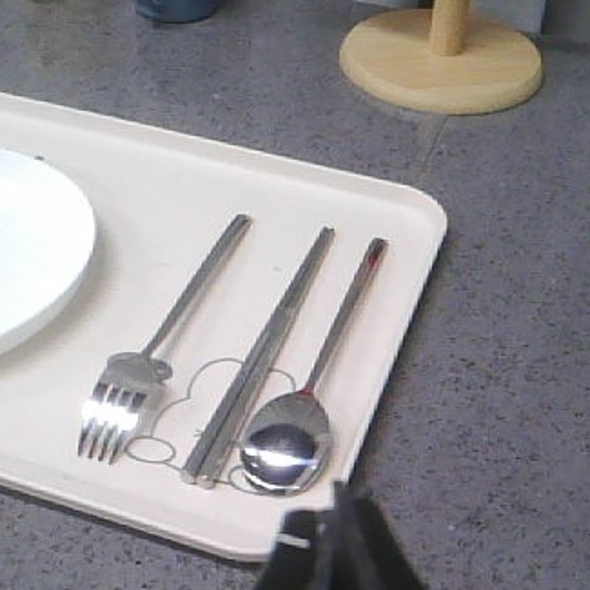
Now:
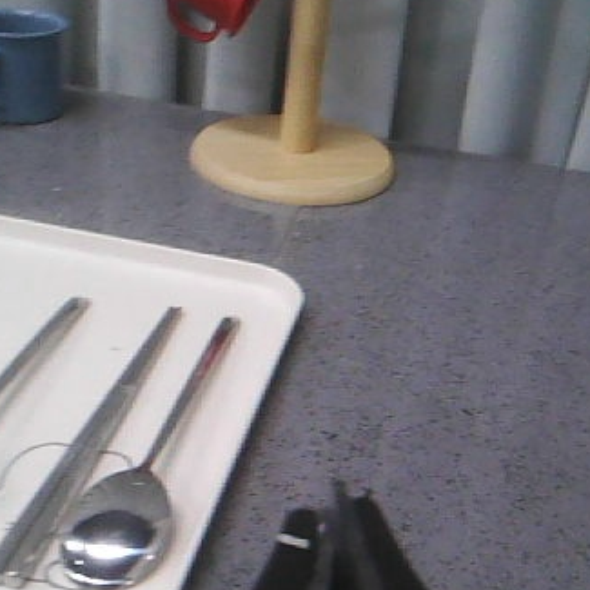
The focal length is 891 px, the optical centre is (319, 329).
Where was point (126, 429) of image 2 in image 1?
[289, 349]
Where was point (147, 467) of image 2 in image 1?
[308, 389]
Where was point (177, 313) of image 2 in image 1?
[330, 234]
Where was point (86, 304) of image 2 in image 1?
[250, 221]
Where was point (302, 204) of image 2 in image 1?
[449, 113]
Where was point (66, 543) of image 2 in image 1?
[245, 451]
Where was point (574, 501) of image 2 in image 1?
out of view
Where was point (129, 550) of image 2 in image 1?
[297, 461]
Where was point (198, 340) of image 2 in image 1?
[350, 263]
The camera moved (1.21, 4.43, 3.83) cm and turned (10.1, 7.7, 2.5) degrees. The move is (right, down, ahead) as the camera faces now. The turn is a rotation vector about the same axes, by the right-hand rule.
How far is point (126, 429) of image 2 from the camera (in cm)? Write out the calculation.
Same point in image 1: (289, 349)
Lens distortion: small
Without the rotation = (289, 349) rotated by (-10.1, -7.7, -2.5) degrees = (170, 514)
Parallax in y = 514 - 429 = 85 px
Pixels from centre = 514 - 329 = 185 px
Depth = (focal length · move down - pixels from centre · move ahead) / parallax = (891 · 4.43 - 185 · 3.83) / 85 = (3947.13 - 708.55) / 85 = 3238.58 / 85 = 38.1 cm
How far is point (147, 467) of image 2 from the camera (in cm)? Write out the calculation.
Same point in image 1: (308, 389)
Lens distortion: small
Without the rotation = (308, 389) rotated by (-10.1, -7.7, -2.5) degrees = (191, 555)
Parallax in y = 555 - 467 = 88 px
Pixels from centre = 555 - 329 = 226 px
Depth = (focal length · move down - pixels from centre · move ahead) / parallax = (891 · 4.43 - 226 · 3.83) / 88 = (3947.13 - 865.58) / 88 = 3081.55 / 88 = 35.0 cm
